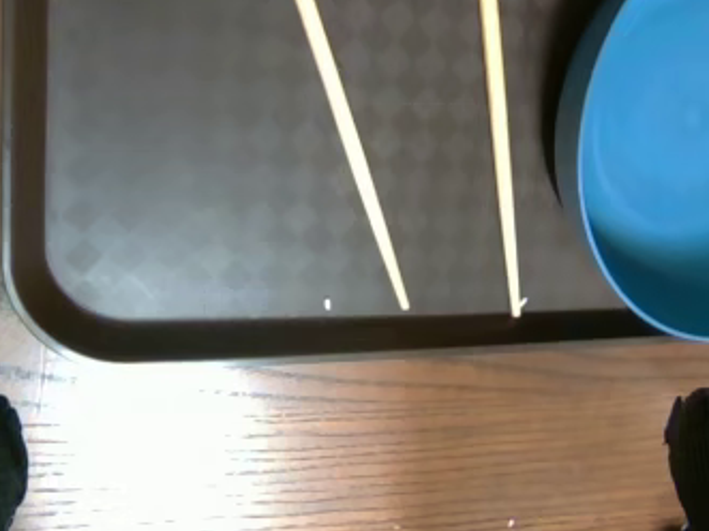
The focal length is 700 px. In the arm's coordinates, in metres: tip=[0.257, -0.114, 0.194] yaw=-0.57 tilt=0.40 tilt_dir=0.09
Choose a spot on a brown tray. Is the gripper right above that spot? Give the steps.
Brown tray: pixel (187, 232)
Where the gripper would land: (181, 165)
Gap right in the image ≈ 0.001 m
Gap up in the image ≈ -0.028 m
Image right, in the arm's axes = (cos(yaw), sin(yaw)) = (cos(-0.57), sin(-0.57)) = (0.842, -0.540)
Image up, in the arm's axes = (-sin(yaw), cos(yaw)) = (0.540, 0.842)
Move = gap right · image right + gap up · image up = 0.001 · (0.842, -0.540) + (-0.028) · (0.540, 0.842) = (-0.014, -0.024) m
Goal = tip + move = (0.257, -0.114) + (-0.014, -0.024) = (0.243, -0.138) m
Distance to move = √((-0.014)² + (-0.024)²) = 0.028 m
Lined up (within 0.02 m)? 0.028 ≥ 0.02, so no
